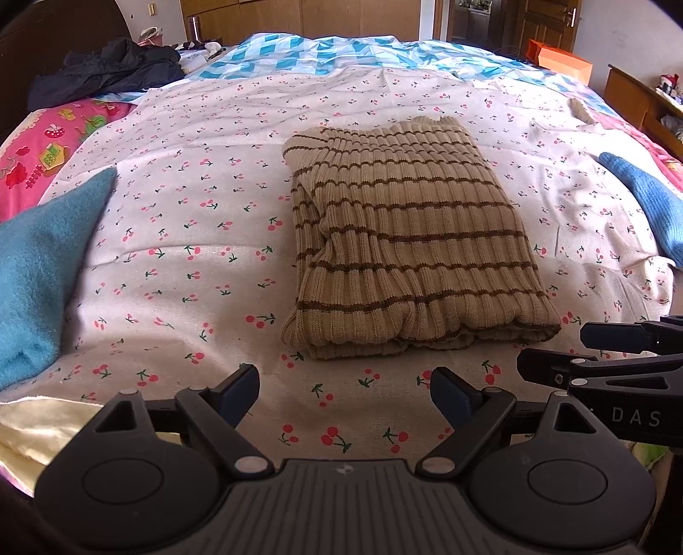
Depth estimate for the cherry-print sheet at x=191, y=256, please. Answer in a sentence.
The camera is 9.5 in from the cherry-print sheet at x=191, y=256.
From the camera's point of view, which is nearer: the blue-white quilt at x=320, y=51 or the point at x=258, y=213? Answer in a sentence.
That would be the point at x=258, y=213.
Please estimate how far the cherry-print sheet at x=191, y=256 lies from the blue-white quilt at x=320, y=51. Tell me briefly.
About 33.1 in apart.
